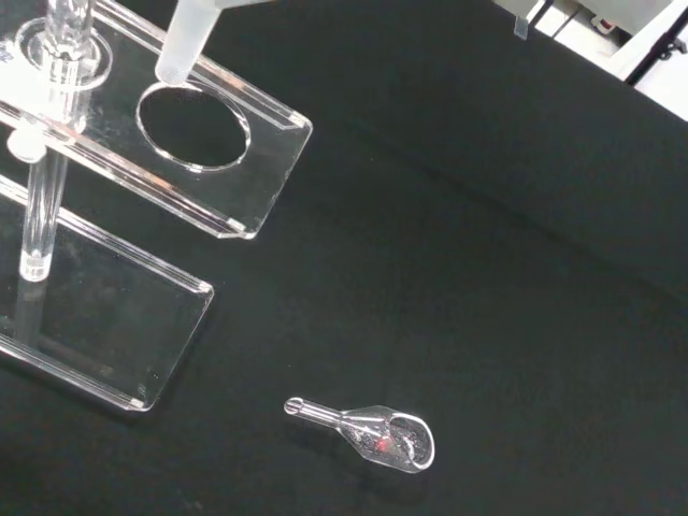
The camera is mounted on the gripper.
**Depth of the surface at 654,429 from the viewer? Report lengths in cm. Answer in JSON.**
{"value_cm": 57.3}

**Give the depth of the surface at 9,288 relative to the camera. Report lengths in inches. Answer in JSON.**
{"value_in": 15.4}

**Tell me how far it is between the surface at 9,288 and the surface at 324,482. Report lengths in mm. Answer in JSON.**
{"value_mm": 224}

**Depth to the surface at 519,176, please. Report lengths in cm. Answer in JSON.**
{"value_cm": 66.9}

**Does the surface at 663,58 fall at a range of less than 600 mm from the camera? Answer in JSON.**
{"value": false}

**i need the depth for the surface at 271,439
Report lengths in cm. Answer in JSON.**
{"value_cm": 41.6}

